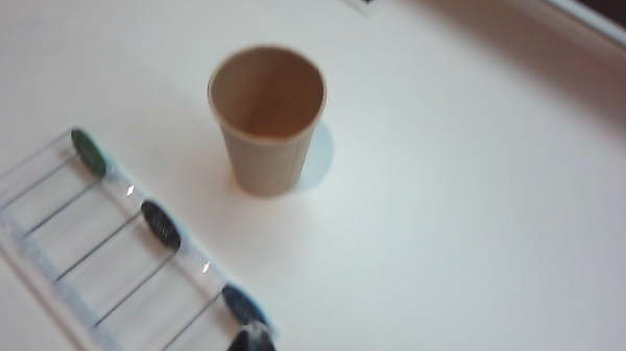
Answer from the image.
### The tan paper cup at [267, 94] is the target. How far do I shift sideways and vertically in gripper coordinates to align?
You'd move 1.8 centimeters left and 6.5 centimeters down.

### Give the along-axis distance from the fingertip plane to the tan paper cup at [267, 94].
25.0 centimeters or so.

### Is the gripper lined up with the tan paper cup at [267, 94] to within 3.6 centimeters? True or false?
False

